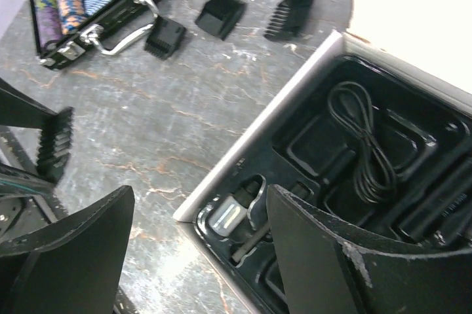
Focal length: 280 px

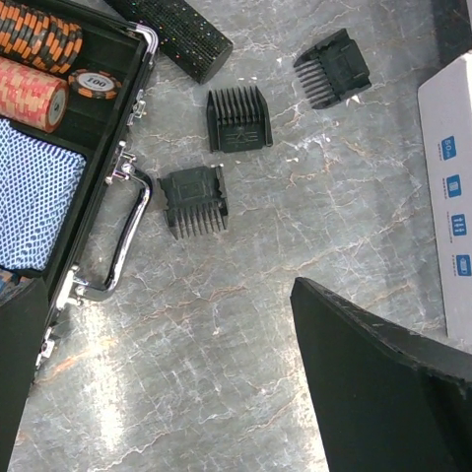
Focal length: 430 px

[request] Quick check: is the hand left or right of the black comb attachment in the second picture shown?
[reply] Left
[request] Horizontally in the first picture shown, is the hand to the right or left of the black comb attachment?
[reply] Right
